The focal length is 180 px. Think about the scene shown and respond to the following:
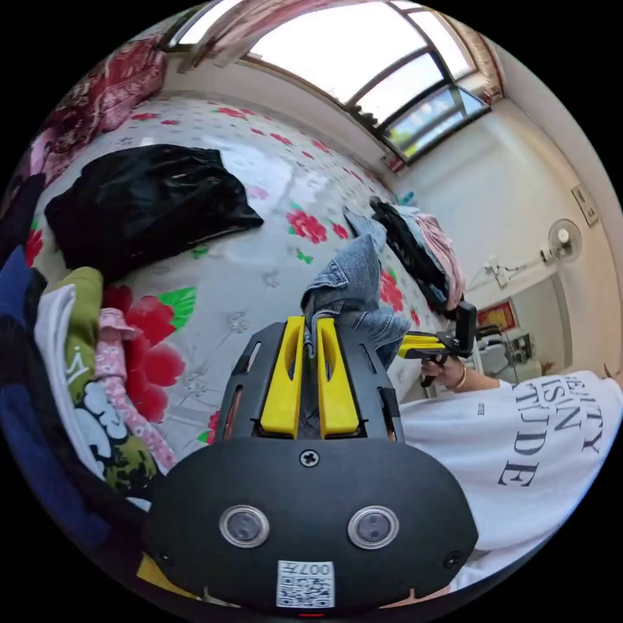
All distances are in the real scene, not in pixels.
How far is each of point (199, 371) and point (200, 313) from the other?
0.283ft

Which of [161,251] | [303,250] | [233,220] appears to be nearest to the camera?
[161,251]

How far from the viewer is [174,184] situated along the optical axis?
0.188m

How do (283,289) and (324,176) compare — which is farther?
(324,176)

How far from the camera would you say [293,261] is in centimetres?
39.6

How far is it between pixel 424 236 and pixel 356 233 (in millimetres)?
524

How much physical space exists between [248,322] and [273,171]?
1.822ft

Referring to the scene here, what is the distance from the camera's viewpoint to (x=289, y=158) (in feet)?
1.994

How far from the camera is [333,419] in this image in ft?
0.206

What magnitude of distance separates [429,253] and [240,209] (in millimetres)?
935

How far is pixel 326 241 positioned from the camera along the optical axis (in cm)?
50.7

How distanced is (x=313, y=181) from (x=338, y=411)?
2.731 ft

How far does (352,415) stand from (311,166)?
0.989 m

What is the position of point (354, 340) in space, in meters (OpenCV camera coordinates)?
(0.022, 0.013, 0.099)

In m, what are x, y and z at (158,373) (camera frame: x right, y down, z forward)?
(-0.205, 0.073, 0.178)

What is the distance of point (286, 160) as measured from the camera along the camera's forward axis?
586 millimetres

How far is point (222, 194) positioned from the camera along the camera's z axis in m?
0.257

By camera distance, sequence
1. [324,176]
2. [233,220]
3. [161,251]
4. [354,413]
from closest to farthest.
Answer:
[354,413] → [161,251] → [233,220] → [324,176]

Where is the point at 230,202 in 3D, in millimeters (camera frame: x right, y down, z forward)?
(-161, -218, 282)

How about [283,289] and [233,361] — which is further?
[283,289]

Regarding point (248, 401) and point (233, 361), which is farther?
point (233, 361)

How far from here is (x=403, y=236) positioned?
0.856m

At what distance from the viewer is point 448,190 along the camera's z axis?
1341 millimetres
